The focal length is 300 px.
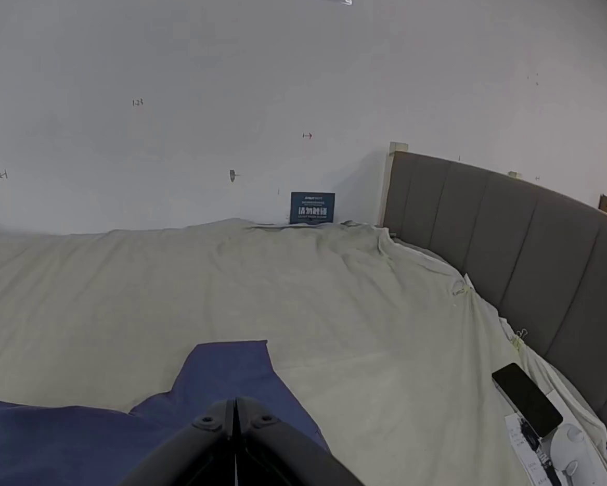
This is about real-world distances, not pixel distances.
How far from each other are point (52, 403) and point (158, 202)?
2.815 feet

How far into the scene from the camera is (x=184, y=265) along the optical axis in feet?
2.25

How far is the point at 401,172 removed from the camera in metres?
1.01

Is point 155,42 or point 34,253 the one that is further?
point 155,42

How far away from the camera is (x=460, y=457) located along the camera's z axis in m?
0.28

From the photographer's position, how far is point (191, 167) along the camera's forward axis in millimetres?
992

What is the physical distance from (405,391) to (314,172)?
884 millimetres

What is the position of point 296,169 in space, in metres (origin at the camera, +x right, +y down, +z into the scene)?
(-0.020, -0.276, 1.098)

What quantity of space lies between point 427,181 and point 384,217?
0.28m

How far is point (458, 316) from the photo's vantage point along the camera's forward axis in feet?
1.83

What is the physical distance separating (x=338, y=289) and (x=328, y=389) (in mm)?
281

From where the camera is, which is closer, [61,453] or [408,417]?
[61,453]

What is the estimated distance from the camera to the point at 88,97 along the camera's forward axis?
79.0cm

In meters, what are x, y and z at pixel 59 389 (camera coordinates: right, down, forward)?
(-0.330, 0.202, 0.274)

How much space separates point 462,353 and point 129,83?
3.971 feet

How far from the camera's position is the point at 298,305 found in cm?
56.4

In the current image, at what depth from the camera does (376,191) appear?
1.21m

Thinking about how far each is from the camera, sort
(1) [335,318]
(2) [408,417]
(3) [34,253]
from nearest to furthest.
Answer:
(2) [408,417] < (1) [335,318] < (3) [34,253]

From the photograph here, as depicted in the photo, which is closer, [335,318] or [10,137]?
[335,318]

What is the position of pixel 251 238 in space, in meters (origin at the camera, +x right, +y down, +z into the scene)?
(-0.160, -0.016, 0.906)

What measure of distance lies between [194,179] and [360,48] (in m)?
0.81

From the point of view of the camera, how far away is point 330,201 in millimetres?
1174

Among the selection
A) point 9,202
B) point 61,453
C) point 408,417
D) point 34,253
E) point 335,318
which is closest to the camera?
point 61,453
